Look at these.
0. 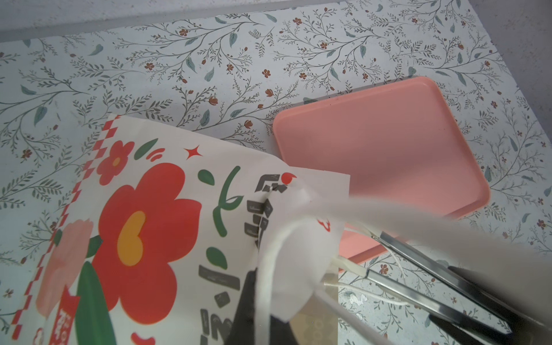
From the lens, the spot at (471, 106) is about 43 cm away.
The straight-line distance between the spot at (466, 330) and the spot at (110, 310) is 25 cm.
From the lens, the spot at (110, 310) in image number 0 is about 13 cm away.
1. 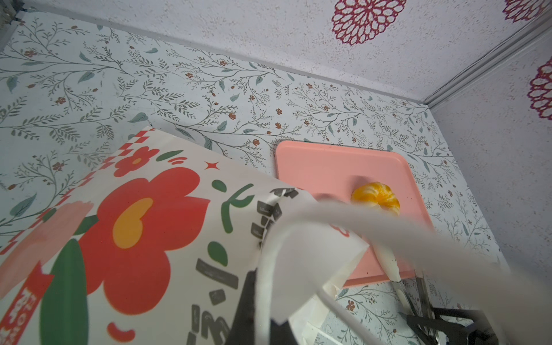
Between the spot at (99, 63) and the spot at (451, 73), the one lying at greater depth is the spot at (451, 73).
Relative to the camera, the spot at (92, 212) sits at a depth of 17 cm.
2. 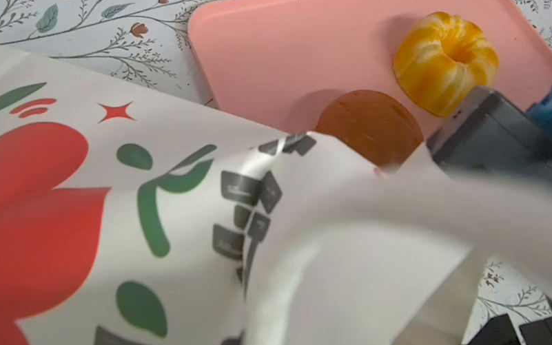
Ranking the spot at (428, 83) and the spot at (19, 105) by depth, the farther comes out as the spot at (428, 83).
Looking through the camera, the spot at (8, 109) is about 19 cm away.
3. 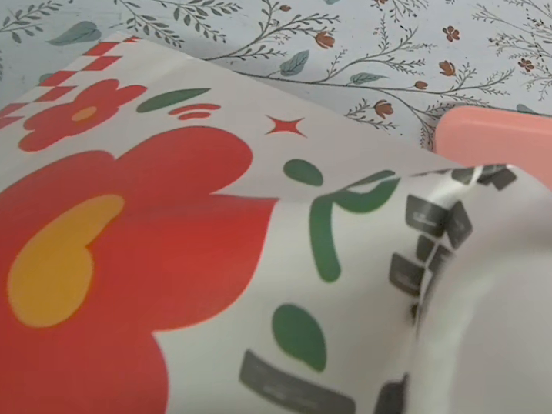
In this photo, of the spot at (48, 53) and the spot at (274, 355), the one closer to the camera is the spot at (274, 355).
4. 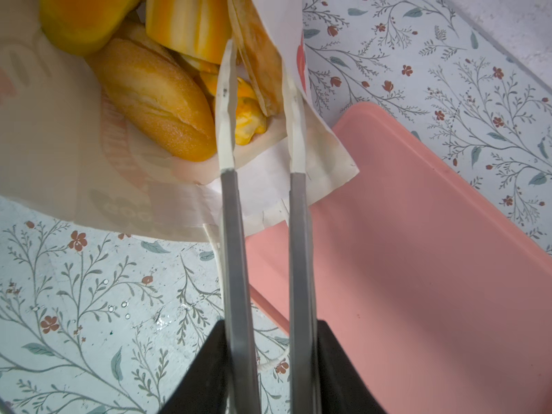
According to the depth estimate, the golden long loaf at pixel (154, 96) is 17 cm from the camera.
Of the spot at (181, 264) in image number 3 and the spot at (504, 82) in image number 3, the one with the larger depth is the spot at (504, 82) in image number 3.
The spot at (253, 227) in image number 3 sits 15 cm from the camera.
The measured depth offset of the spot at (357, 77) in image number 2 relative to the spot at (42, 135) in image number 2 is 26 cm.
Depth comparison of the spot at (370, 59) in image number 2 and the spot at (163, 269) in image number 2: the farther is the spot at (370, 59) in image number 2.
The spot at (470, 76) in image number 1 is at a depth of 62 cm.
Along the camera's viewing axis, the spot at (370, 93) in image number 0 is 39 cm out.
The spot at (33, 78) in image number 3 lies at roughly 38 cm from the camera.
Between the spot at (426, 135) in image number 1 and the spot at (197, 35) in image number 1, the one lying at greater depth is the spot at (426, 135) in image number 1.
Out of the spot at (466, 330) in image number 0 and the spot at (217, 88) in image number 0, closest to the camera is the spot at (466, 330) in image number 0.
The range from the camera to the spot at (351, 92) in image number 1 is 58 cm.
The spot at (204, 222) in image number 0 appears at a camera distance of 14 cm.
